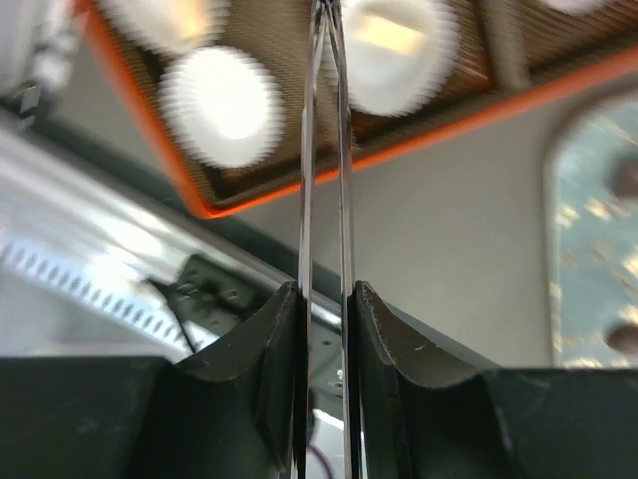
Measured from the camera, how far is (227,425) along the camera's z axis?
54mm

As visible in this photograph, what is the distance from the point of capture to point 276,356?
0.09 m

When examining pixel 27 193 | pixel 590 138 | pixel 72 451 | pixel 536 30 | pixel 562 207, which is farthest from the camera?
pixel 27 193

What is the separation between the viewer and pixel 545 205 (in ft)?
0.98

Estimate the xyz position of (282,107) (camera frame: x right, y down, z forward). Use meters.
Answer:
(-0.028, -0.088, 0.259)

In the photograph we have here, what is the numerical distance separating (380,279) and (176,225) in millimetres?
185

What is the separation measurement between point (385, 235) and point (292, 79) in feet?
0.47

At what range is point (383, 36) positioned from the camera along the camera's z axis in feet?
0.76

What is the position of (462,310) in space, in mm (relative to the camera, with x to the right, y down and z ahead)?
(126, 64, 354)

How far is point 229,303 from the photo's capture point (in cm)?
36.1

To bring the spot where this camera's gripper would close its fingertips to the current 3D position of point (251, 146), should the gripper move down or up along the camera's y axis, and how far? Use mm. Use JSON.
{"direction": "up", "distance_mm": 83}

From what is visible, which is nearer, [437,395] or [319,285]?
[437,395]

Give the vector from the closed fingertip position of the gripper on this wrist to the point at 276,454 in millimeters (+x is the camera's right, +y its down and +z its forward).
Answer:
(-12, 29, -63)

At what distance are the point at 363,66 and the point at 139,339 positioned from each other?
33.8 centimetres

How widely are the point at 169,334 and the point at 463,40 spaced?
0.36 m

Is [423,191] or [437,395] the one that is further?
[423,191]

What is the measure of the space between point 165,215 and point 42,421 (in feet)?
1.08

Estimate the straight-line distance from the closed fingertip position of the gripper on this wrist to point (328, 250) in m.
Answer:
0.19

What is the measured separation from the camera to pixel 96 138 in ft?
0.99

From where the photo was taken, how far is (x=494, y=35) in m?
0.22

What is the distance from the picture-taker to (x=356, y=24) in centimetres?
22.8

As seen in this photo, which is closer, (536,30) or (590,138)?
(536,30)

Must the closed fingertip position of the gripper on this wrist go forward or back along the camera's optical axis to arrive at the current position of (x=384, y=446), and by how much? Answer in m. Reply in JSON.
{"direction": "back", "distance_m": 0.080}

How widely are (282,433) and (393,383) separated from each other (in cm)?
5.0

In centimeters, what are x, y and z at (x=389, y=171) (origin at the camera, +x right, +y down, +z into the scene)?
(5.0, -5.3, 29.8)

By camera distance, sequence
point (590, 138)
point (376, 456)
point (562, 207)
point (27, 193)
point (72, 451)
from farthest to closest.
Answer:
point (27, 193) > point (562, 207) > point (590, 138) > point (376, 456) > point (72, 451)

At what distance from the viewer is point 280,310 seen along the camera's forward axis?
11.1 cm
